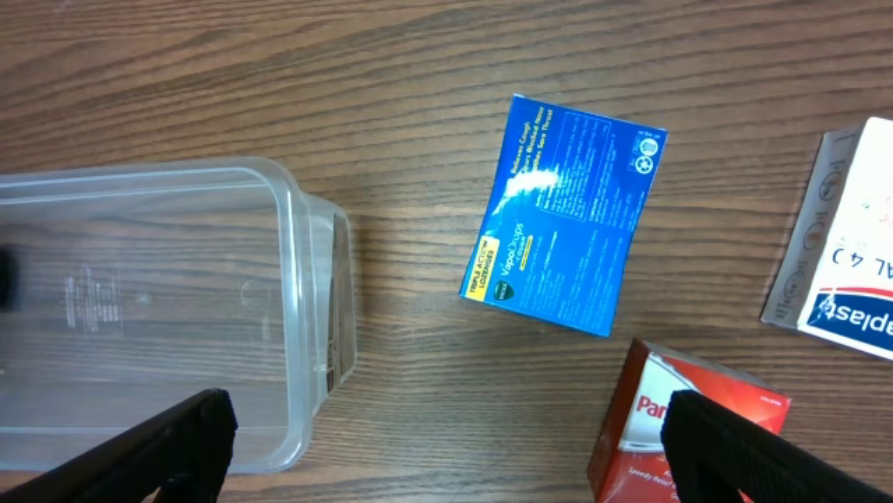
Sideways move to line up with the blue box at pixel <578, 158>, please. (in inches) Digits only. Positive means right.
+2.7
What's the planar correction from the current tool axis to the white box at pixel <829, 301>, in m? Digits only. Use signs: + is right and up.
+0.181, -0.039
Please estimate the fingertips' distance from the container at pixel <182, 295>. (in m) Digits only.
0.271
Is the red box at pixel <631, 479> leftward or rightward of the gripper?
right
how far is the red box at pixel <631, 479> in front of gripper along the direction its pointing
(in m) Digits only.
0.090
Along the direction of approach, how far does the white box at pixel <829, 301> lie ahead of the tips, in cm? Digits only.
11.1
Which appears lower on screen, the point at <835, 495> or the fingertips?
the point at <835, 495>
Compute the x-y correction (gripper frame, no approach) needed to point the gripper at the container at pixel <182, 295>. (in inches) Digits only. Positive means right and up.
-6.9, -3.2
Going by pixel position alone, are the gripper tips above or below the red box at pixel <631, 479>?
above
